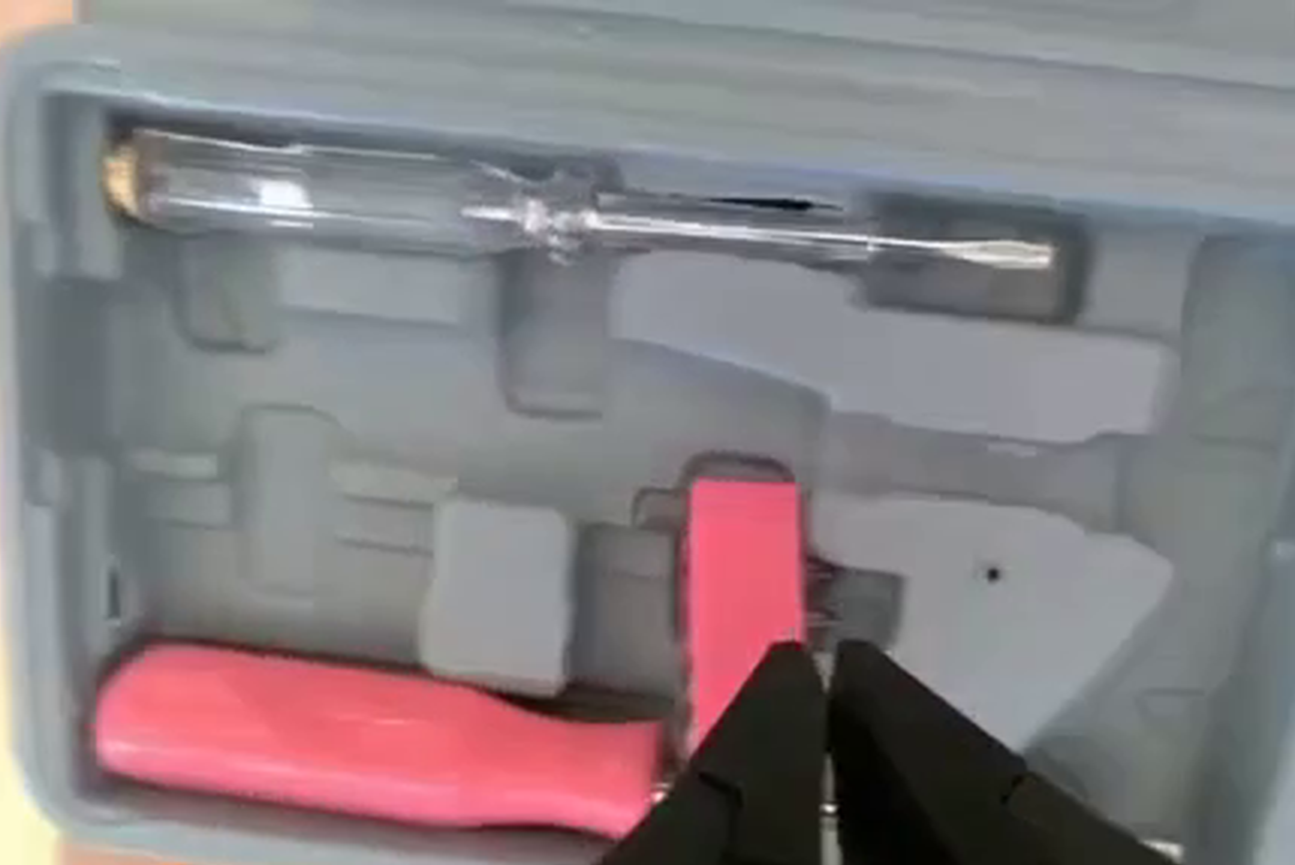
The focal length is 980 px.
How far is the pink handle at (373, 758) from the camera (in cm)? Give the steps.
Actual size ~ 2.4 cm
Endpoints: (365, 816), (387, 673)
Size in the image = sqrt((387 - 365)**2 + (816 - 673)**2) = 145 px
Distance = focal length * actual size / size in the image = 980 * 2.4 / 145 = 16.2 cm
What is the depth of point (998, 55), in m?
0.141
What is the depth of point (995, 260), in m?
0.152
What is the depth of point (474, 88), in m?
0.147
